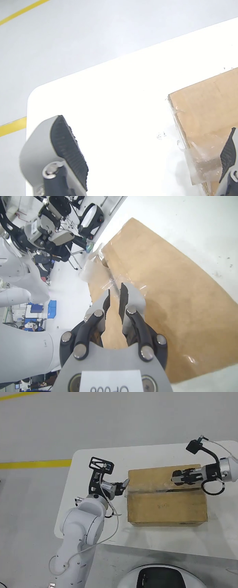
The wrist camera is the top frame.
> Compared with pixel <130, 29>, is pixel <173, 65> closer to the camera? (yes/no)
yes
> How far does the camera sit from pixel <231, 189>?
Roughly 0.07 meters.
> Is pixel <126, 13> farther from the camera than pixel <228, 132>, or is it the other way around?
Pixel <126, 13> lies farther out.
